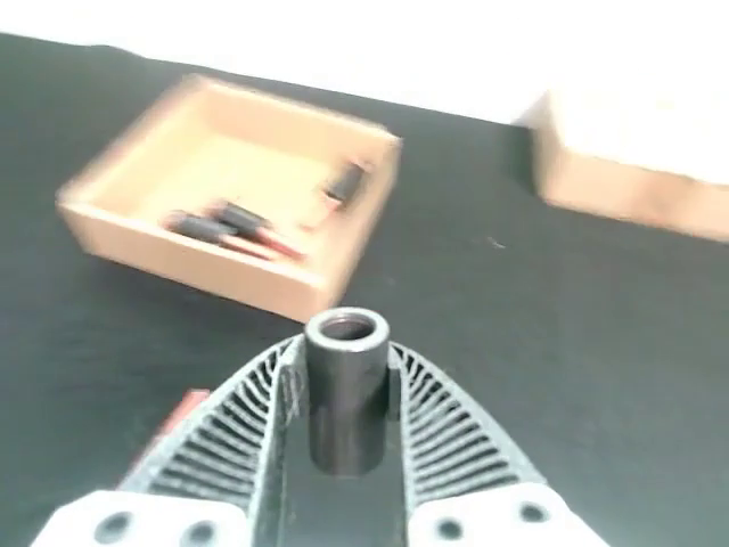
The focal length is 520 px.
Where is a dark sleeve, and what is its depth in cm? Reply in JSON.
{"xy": [344, 403], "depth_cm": 11.9}
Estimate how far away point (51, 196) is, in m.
0.38
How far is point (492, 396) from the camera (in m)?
0.29
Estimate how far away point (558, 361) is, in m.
0.31
